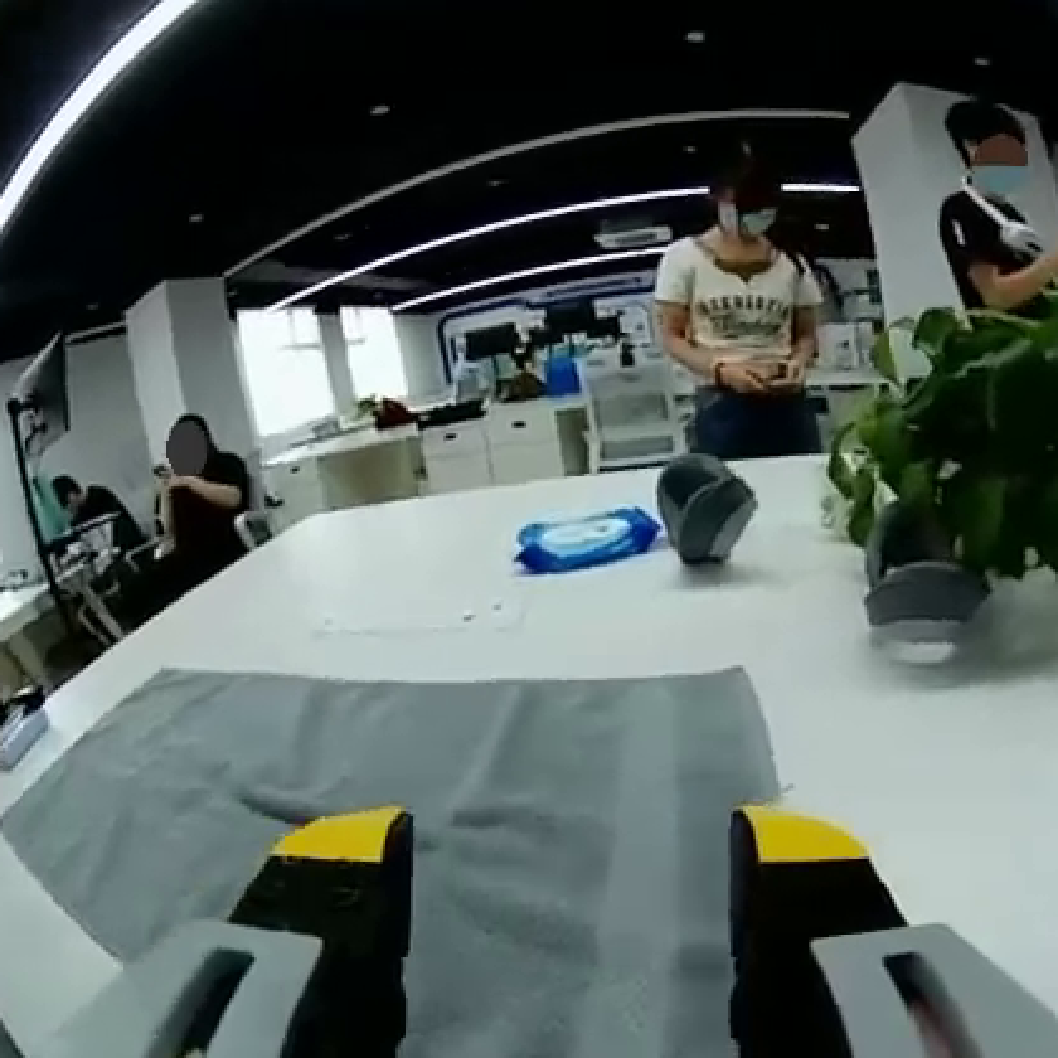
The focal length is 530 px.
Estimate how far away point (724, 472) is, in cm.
60.9
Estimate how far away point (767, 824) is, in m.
0.09
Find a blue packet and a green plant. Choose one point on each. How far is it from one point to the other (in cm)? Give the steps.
Blue packet: at (557, 545), depth: about 65.3 cm
Green plant: at (971, 449), depth: about 32.1 cm
Gap in the image plane: about 33.4 cm
Depth gap = 65.3 - 32.1 = 33.2 cm
Distance = sqrt(gap in the image plane^2 + depth gap^2) = sqrt(33.4^2 + 33.2^2) = 47.1 cm
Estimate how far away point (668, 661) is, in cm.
42.8
